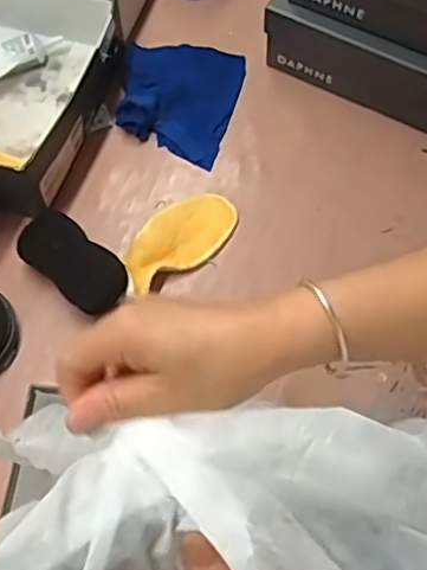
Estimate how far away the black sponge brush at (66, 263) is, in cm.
68.8
